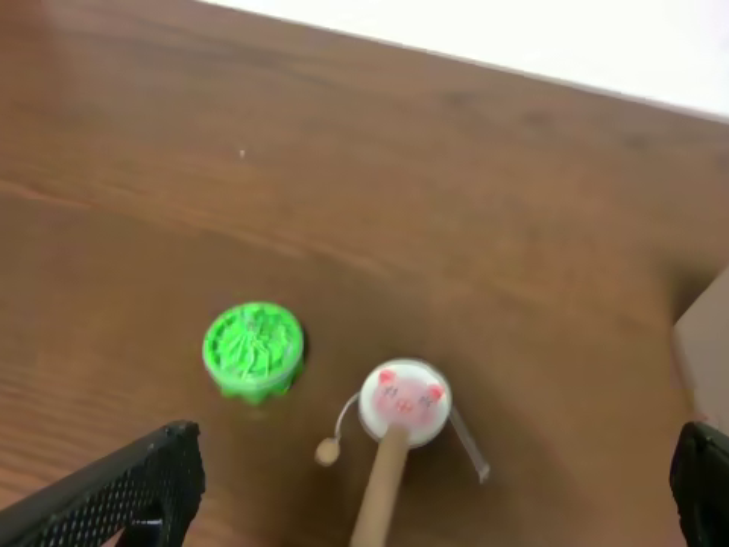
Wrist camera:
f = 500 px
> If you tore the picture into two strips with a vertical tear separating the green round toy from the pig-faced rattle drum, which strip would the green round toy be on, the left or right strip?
Left.
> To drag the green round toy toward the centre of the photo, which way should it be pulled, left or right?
Right.
